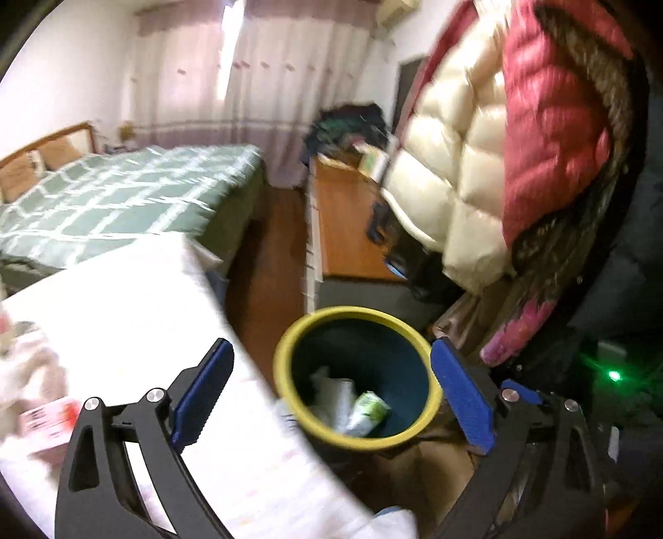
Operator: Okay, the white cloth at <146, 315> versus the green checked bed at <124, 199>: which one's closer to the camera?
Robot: The white cloth, it seems.
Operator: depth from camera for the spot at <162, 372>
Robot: Estimated at 214mm.
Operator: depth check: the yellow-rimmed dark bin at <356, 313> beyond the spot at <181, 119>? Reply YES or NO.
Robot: NO
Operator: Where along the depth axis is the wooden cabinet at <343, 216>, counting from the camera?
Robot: Roughly 1031mm from the viewpoint.
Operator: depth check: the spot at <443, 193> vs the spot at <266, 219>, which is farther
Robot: That would be the spot at <266, 219>.
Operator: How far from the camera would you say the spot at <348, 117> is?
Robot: That's 2030mm.
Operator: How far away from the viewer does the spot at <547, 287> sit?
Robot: 257mm or so.
